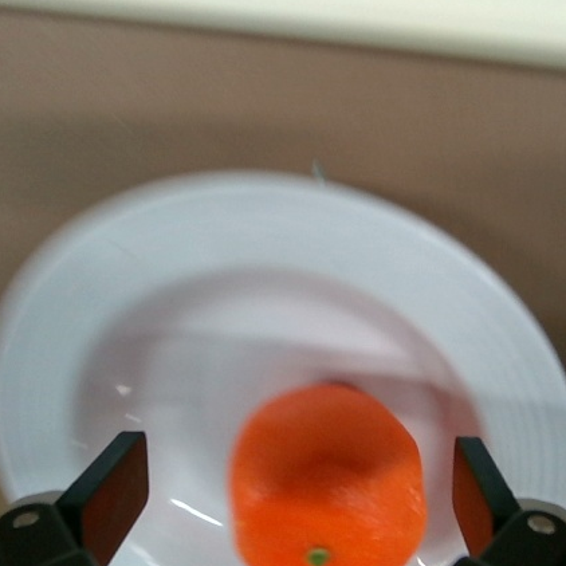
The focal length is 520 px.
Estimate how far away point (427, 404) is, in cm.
19.9
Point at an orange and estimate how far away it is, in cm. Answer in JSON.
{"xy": [325, 478], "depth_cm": 16.9}
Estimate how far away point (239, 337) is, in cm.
20.0
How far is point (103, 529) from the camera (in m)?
0.122
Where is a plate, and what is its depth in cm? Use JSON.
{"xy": [197, 297], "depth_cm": 19.0}
